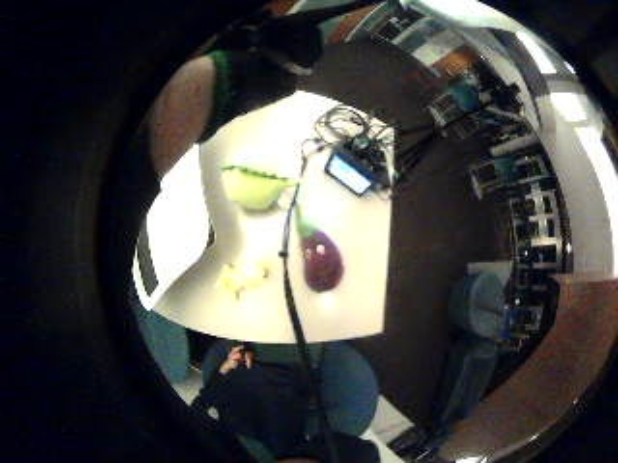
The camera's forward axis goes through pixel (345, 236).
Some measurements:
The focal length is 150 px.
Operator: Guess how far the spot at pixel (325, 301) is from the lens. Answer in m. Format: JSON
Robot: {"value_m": 0.358}
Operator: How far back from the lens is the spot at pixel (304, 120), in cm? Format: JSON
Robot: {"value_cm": 39.1}
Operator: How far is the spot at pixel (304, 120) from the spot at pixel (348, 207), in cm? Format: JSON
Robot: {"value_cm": 33.9}
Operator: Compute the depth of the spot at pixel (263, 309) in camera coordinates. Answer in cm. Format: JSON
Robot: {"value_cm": 29.8}
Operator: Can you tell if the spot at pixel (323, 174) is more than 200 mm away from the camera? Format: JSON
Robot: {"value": true}
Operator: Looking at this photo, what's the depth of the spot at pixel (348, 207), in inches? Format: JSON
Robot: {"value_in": 16.2}
